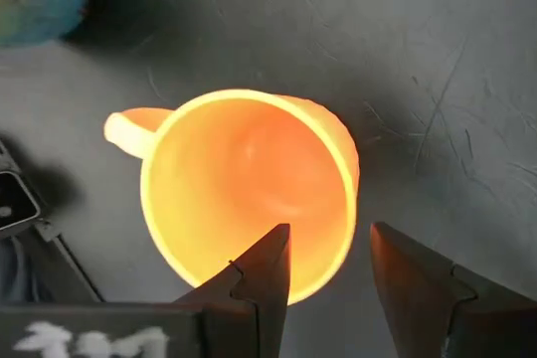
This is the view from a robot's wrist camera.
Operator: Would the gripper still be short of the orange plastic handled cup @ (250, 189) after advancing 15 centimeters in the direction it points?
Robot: No
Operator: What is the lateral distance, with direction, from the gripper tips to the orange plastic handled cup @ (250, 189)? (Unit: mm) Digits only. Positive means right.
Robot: -39
